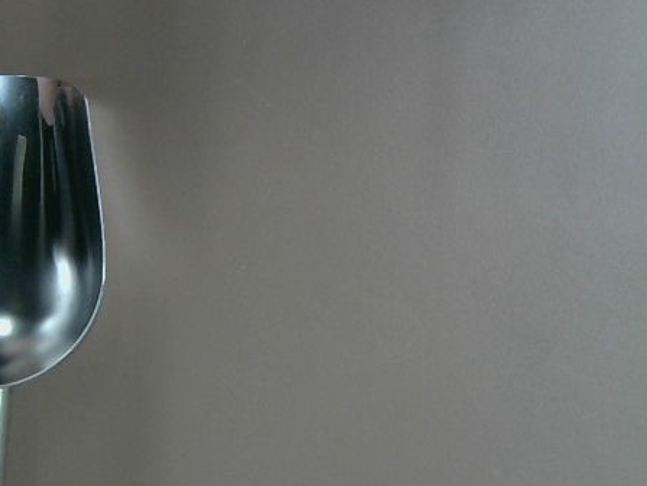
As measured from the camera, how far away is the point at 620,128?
352 mm

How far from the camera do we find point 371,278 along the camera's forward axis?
346mm

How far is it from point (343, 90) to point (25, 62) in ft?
0.514

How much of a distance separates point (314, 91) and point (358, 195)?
57mm

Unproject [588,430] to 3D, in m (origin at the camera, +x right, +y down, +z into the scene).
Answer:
(0.142, 0.101, 0.358)

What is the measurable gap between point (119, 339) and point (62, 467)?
71 mm

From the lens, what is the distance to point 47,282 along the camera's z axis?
0.316 metres

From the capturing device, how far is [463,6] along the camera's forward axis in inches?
13.47

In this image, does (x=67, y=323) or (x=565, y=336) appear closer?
(x=67, y=323)

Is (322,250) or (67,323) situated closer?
(67,323)

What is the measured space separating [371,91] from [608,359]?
0.624 feet

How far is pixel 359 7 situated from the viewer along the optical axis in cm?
33.8

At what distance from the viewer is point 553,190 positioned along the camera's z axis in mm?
351

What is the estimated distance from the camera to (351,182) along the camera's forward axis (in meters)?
0.342

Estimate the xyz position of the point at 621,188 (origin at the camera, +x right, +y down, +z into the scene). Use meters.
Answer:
(0.158, -0.029, 0.353)

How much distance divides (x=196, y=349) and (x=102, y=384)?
5.0cm

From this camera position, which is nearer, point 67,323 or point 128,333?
point 67,323

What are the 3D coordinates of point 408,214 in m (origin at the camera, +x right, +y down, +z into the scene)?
(0.044, -0.015, 0.345)

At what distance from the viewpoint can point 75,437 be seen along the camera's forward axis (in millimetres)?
338

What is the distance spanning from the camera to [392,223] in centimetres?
34.5
